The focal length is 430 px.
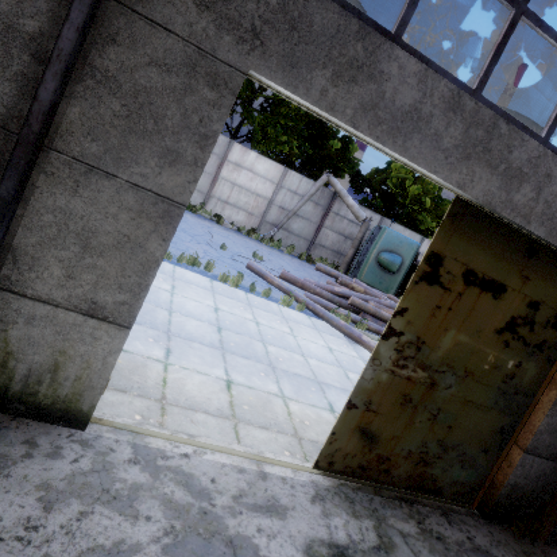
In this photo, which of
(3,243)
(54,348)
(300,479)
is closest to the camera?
(3,243)

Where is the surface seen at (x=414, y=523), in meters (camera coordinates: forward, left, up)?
(5.60, -1.74, -3.07)

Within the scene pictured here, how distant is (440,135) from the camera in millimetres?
4355

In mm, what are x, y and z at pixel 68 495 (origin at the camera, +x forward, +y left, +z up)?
(3920, 1739, -1791)

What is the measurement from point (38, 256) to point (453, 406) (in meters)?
5.27

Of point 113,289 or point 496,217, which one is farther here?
point 496,217

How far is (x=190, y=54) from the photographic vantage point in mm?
3678

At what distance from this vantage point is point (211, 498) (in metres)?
4.56

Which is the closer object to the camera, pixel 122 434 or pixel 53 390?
pixel 53 390

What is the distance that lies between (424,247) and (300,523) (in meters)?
21.2

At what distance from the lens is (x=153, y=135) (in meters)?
3.84

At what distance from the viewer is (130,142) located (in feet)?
12.6

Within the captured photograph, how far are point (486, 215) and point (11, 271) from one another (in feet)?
16.5

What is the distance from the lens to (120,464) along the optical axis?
14.6 ft

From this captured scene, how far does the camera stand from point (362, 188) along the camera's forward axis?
2693cm

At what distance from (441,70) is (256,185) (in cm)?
1718

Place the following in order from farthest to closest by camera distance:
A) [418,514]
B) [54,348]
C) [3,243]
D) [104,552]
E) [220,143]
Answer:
1. [220,143]
2. [418,514]
3. [54,348]
4. [3,243]
5. [104,552]

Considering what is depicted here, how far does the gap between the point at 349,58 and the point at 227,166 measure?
673 inches

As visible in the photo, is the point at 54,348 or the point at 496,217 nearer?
the point at 54,348

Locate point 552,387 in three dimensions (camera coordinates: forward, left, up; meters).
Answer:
(6.04, -3.93, -1.54)

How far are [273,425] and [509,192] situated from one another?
4477mm

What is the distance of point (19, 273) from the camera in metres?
4.02

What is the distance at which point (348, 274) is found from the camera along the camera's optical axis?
20.8m
